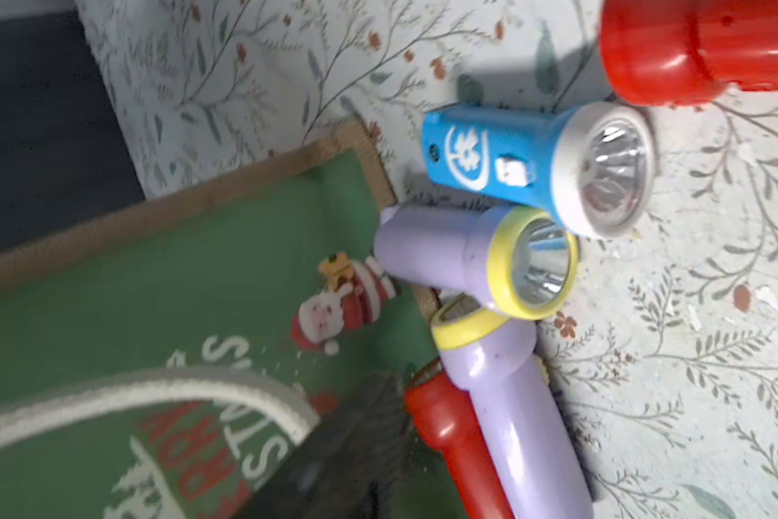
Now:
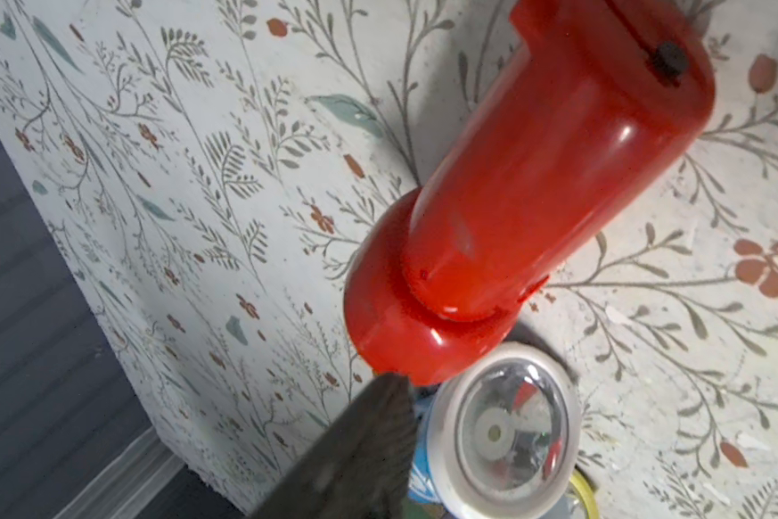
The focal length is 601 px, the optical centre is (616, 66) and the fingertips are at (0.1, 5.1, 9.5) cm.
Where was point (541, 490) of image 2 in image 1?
[618, 223]
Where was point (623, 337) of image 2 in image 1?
[735, 170]
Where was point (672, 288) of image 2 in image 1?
out of view
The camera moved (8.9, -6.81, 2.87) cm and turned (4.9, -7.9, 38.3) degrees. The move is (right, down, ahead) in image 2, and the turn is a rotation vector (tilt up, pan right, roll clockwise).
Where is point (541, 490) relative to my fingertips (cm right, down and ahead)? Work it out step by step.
Same point in image 1: (618, 223)
Lens distortion: small
With the camera's turn undone = (618, 223) rotated by (-4.9, 7.9, -38.3) degrees = (816, 215)
Parallax in x = 816 - 541 = 275 px
Pixels from centre = 816 - 616 = 200 px
Depth = (focal length * move right - pixels from centre * move ahead) / parallax = (601 * 8.9 - 200 * 2.87) / 275 = (5348.9 - 574) / 275 = 4774.9 / 275 = 17.4 cm
Right of the camera: about -2.2 cm
Down from the camera: about 11.5 cm
From the fingertips = (right, down, depth) - fingertips = (-2.2, 11.5, 17.4) - (0.1, 5.1, 9.5) = (-2.3, 6.4, 7.9) cm
Between the fingers? no
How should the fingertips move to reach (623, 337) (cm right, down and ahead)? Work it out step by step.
Same point in image 1: (735, 170)
Lens distortion: small
With the camera's turn undone = (735, 170) rotated by (-4.9, 7.9, -38.3) degrees = (879, 96)
Parallax in x = 879 - 623 = 256 px
Pixels from centre = 879 - 616 = 263 px
Depth = (focal length * move right - pixels from centre * move ahead) / parallax = (601 * 8.9 - 263 * 2.87) / 256 = (5348.9 - 754.81) / 256 = 4594.09 / 256 = 17.9 cm
Right of the camera: about 0.2 cm
Down from the camera: about 7.6 cm
From the fingertips = (right, down, depth) - fingertips = (0.2, 7.6, 17.9) - (0.1, 5.1, 9.5) = (0.1, 2.5, 8.4) cm
Between the fingers? no
